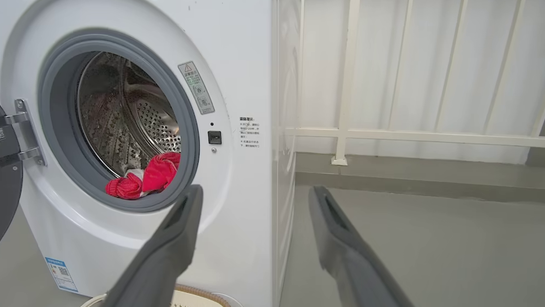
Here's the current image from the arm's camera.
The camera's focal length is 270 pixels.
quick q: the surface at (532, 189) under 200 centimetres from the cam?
yes
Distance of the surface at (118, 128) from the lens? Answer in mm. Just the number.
785
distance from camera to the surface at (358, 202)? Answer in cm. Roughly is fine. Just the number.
115
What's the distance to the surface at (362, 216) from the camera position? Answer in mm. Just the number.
1040
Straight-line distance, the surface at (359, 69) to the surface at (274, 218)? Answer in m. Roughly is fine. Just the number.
1.01
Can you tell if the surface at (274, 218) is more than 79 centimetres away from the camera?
no
